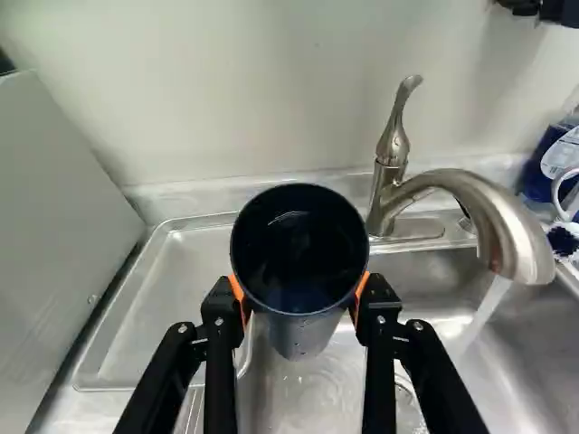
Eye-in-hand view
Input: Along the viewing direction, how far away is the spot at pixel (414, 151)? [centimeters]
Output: 43.5 centimeters.
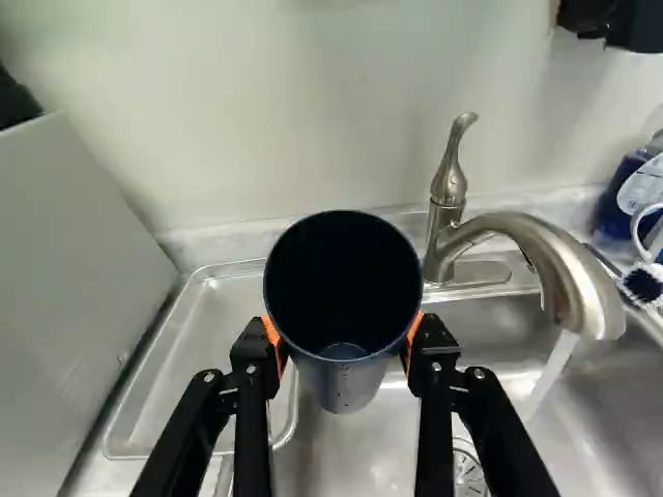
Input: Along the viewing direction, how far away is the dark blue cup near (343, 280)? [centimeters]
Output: 18.3 centimeters.
